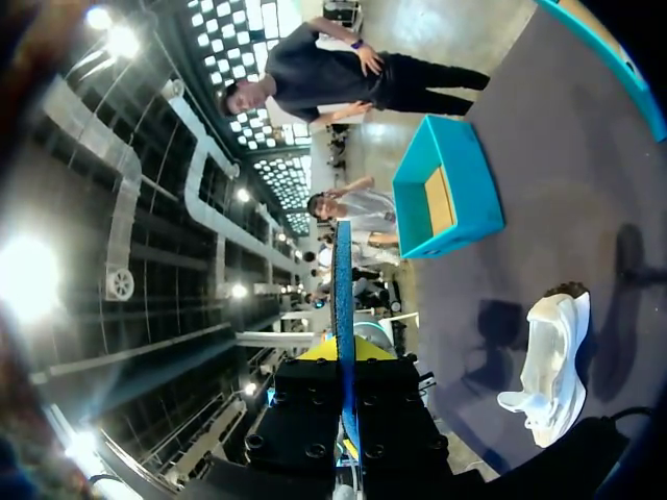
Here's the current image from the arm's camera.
Q1. Can you tell how far the point at (264, 256) is from the camera (centimetres)? No need to be exact.
A1. 692 cm.

Q2. At what distance from the camera does the point at (205, 414) appear (centimetres)? No need to be exact.
A2. 340 cm.

Q3. Quick check: how far is the point at (264, 256) from the point at (463, 250) (centimetres)? No need to be exact.
A3. 706 cm.

Q4. How far off is the point at (463, 250) from whoever took this picture (centimetres)? No need to be exact.
A4. 57 cm.

